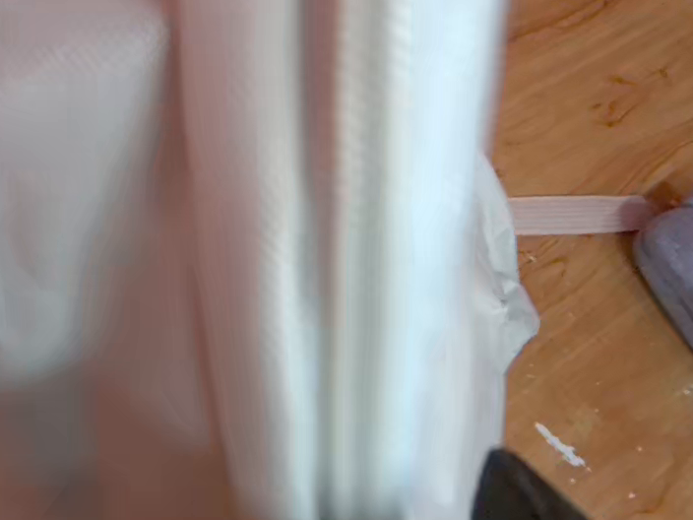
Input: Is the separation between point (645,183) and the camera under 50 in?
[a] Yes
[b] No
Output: [a] Yes
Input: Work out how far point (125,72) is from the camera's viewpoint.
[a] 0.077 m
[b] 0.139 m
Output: [a] 0.077 m
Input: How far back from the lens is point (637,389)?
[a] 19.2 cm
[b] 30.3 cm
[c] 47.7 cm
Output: [c] 47.7 cm
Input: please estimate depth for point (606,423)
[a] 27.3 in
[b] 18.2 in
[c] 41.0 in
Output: [b] 18.2 in
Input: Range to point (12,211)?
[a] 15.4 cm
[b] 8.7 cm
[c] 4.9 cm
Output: [b] 8.7 cm
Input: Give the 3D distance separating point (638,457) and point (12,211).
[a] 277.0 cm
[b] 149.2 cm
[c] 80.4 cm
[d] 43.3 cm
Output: [d] 43.3 cm
